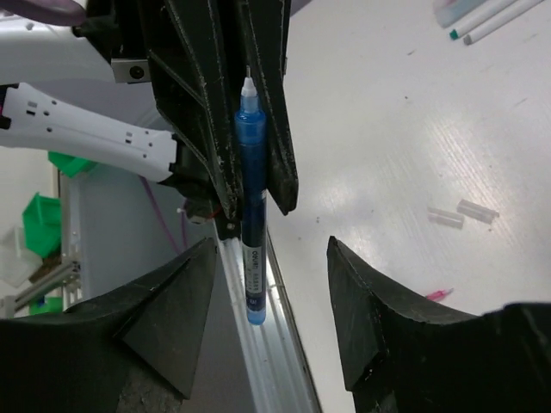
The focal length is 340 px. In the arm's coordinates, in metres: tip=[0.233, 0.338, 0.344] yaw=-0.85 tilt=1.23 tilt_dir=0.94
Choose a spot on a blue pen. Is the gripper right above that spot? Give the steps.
Blue pen: pixel (250, 116)
Spot straight below the gripper: (414, 285)
Gap right in the image ≈ 0.027 m, ignoring height (the point only appears left of the landing spot because of the viewpoint)
Gap up in the image ≈ 0.028 m
Image right, in the arm's axes = (cos(yaw), sin(yaw)) = (cos(-0.85), sin(-0.85)) = (0.660, -0.751)
Image up, in the arm's axes = (-sin(yaw), cos(yaw)) = (0.751, 0.660)
Move = gap right × image right + gap up × image up = 0.027 × (0.660, -0.751) + 0.028 × (0.751, 0.660) = (0.039, -0.002) m
Goal = tip + move = (0.233, 0.338) + (0.039, -0.002) = (0.272, 0.336) m
Length of the move = √(0.039² + (-0.002)²) = 0.039 m
Lined up (within 0.02 m)? 0.039 ≥ 0.02, so no
